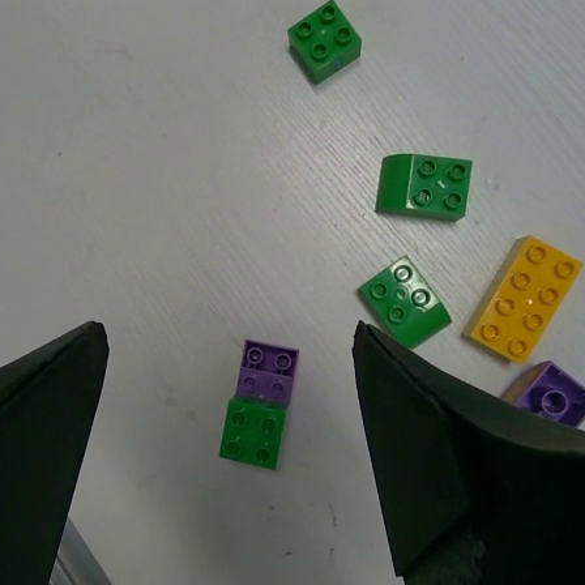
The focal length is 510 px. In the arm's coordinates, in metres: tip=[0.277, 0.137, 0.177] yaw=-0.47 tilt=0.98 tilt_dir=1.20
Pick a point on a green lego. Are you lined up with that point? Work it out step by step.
Green lego: pixel (324, 42)
Going straight down, the gripper lands at: (278, 329)
Error right in the picture ≈ 0.028 m
Error up in the picture ≈ 0.165 m
Picture right, in the arm's axes = (cos(yaw), sin(yaw)) = (cos(-0.47), sin(-0.47)) = (0.892, -0.453)
Picture up, in the arm's axes = (-sin(yaw), cos(yaw)) = (0.453, 0.892)
Move = error right × picture right + error up × picture up = 0.028 × (0.892, -0.453) + 0.165 × (0.453, 0.892) = (0.100, 0.134) m
New position = tip + move = (0.277, 0.137) + (0.100, 0.134) = (0.377, 0.271) m
Distance to move = √(0.100² + 0.134²) = 0.167 m
Lined up (within 0.02 m)? 0.167 ≥ 0.02, so no
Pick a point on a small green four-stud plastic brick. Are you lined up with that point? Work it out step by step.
Small green four-stud plastic brick: pixel (400, 297)
Going straight down, the gripper lands at: (278, 329)
Error right in the picture ≈ 0.070 m
Error up in the picture ≈ 0.020 m
Picture right, in the arm's axes = (cos(yaw), sin(yaw)) = (cos(-0.47), sin(-0.47)) = (0.892, -0.453)
Picture up, in the arm's axes = (-sin(yaw), cos(yaw)) = (0.453, 0.892)
Move = error right × picture right + error up × picture up = 0.070 × (0.892, -0.453) + 0.020 × (0.453, 0.892) = (0.072, -0.014) m
New position = tip + move = (0.277, 0.137) + (0.072, -0.014) = (0.349, 0.123) m
Distance to move = √(0.072² + (-0.014)²) = 0.073 m
Lined up (within 0.02 m)? 0.073 ≥ 0.02, so no
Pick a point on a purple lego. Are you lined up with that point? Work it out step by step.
Purple lego: pixel (545, 389)
Going straight down, the gripper lands at: (278, 329)
Error right in the picture ≈ 0.144 m
Error up in the picture ≈ -0.029 m
Picture right, in the arm's axes = (cos(yaw), sin(yaw)) = (cos(-0.47), sin(-0.47)) = (0.892, -0.453)
Picture up, in the arm's axes = (-sin(yaw), cos(yaw)) = (0.453, 0.892)
Move = error right × picture right + error up × picture up = 0.144 × (0.892, -0.453) + (-0.029) × (0.453, 0.892) = (0.115, -0.091) m
New position = tip + move = (0.277, 0.137) + (0.115, -0.091) = (0.392, 0.046) m
Distance to move = √(0.115² + (-0.091)²) = 0.147 m
Lined up (within 0.02 m)? 0.147 ≥ 0.02, so no
